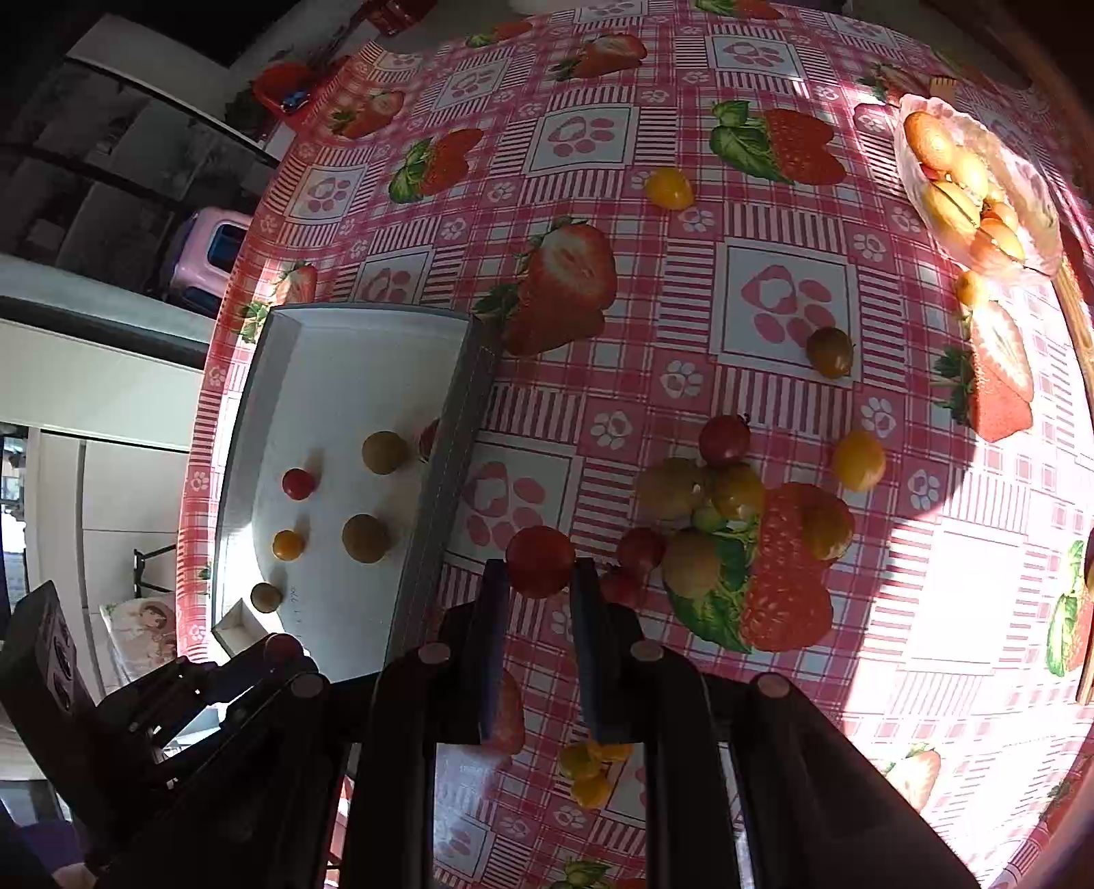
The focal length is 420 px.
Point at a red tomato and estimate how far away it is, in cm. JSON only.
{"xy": [541, 554], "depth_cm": 12.0}
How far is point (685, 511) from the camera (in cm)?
15.9
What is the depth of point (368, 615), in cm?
23.4
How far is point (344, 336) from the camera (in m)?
0.27
